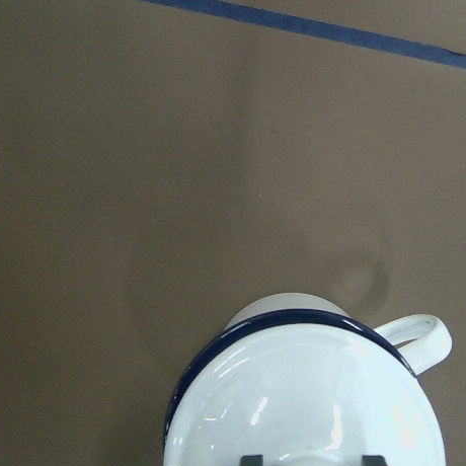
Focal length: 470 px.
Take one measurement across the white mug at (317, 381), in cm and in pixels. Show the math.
Actual span ≈ 9.5 cm
Opposite edges: (178, 381), (417, 381)
Span in the image = 417 − 178 = 239 px
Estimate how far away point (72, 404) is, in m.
0.289
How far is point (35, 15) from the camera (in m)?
0.288
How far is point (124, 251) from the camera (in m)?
0.289
